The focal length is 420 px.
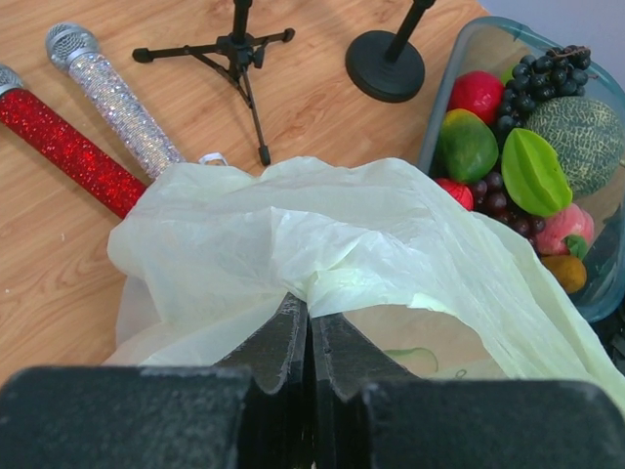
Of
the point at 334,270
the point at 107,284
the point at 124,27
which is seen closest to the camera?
the point at 334,270

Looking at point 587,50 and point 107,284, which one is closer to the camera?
point 107,284

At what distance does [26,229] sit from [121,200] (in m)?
0.095

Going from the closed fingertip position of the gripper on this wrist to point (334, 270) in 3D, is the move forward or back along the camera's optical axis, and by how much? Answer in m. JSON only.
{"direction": "back", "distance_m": 0.026}

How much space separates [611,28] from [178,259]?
71.8cm

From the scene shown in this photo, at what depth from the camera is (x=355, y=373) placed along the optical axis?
74mm

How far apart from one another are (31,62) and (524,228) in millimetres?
556

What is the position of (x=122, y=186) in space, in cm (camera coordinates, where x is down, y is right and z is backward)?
(-4.5, -17.6, -39.1)

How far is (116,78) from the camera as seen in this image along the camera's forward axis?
426mm

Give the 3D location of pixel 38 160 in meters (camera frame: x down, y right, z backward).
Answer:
(-0.073, -0.272, -0.416)

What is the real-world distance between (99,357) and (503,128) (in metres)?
0.484

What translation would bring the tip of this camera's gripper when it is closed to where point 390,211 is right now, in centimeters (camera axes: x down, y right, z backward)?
(-2.8, 3.1, -1.6)

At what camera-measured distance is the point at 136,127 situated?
0.413 m

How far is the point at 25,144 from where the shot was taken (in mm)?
419

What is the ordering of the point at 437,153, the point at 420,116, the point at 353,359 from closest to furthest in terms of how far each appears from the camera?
the point at 353,359
the point at 437,153
the point at 420,116

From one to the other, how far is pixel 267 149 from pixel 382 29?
277 mm

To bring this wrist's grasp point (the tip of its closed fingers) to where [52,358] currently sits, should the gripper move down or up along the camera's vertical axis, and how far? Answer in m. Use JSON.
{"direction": "down", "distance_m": 0.088}

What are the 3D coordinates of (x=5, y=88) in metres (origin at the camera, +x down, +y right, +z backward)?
(-0.136, -0.285, -0.389)

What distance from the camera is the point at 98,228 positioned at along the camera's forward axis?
407 millimetres

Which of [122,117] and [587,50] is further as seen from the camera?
[587,50]

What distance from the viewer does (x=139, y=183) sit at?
1.322 feet

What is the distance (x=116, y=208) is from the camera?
390 mm

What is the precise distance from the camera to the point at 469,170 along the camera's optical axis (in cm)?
42.9

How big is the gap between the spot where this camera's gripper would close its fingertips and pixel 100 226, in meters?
0.332

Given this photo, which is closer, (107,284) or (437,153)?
(107,284)

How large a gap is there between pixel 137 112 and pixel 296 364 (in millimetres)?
405

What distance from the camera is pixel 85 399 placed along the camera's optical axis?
32 millimetres
